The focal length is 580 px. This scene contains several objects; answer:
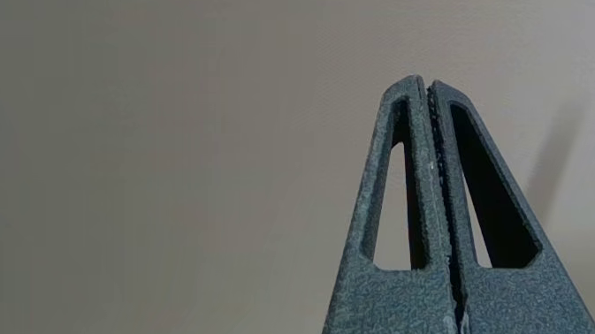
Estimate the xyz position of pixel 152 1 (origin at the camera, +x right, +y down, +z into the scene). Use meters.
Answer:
(-0.104, -0.121, 0.426)

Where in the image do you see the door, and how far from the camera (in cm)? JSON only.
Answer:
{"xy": [160, 14], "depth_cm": 43.3}

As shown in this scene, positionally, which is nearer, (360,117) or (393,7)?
(393,7)

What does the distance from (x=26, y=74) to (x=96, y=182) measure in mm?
113

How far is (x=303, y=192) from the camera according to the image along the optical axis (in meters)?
0.533

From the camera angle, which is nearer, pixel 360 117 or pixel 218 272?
pixel 360 117

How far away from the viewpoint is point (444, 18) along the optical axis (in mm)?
418

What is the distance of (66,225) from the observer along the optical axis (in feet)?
1.879

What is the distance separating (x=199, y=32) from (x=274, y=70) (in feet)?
0.207

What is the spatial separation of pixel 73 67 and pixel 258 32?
5.83 inches

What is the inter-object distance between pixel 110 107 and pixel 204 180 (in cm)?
10.2

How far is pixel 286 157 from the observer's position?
50.9 cm

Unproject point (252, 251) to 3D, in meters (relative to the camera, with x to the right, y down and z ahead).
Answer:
(-0.042, 0.082, 0.585)

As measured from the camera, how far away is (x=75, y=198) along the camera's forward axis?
1.809 ft

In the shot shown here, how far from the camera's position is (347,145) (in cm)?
49.7

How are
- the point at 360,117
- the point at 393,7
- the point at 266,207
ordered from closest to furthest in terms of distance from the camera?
the point at 393,7 < the point at 360,117 < the point at 266,207

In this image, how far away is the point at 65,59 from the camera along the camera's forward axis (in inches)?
18.19

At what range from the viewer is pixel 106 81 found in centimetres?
47.2
